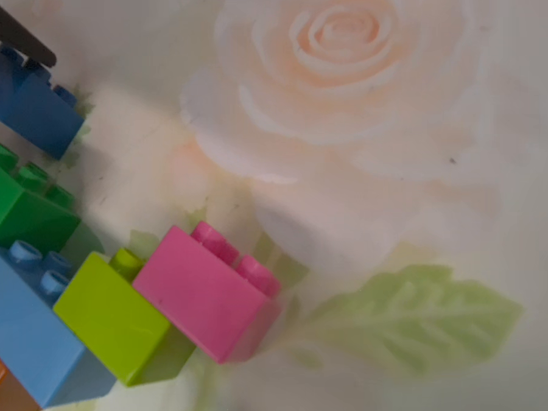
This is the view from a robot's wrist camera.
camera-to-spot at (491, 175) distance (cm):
13.1
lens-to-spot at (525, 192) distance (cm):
12.8
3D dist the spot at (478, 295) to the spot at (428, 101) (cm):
5.8
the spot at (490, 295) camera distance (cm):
12.2
